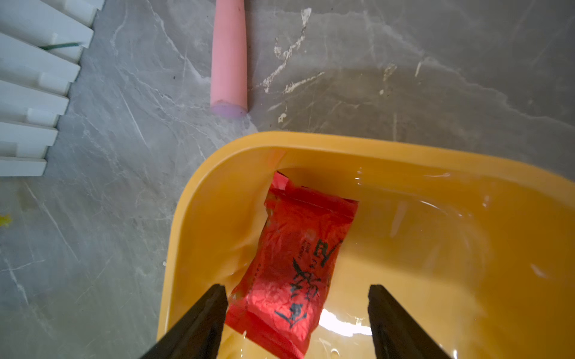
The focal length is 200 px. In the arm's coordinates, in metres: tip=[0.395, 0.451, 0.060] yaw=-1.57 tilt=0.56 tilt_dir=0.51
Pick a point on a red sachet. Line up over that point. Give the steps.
Red sachet: at (278, 297)
Where the gripper would land: (303, 277)
Offset right in the picture ≈ -0.014 m
Offset up in the picture ≈ -0.012 m
Picture right, in the arm's axes = (cos(yaw), sin(yaw)) = (cos(-1.57), sin(-1.57)) = (0.001, -1.000)
Picture up, in the arm's axes = (-sin(yaw), cos(yaw)) = (1.000, 0.001)
Move = offset right × picture right + offset up × picture up = -0.014 × (0.001, -1.000) + (-0.012) × (1.000, 0.001) = (-0.012, 0.014) m
New position = tip + move = (0.395, 0.451) + (-0.012, 0.014) = (0.383, 0.465) m
Distance to move = √((-0.012)² + 0.014²) = 0.018 m
Lined up before moving (within 0.02 m)? 0.018 < 0.02, so yes
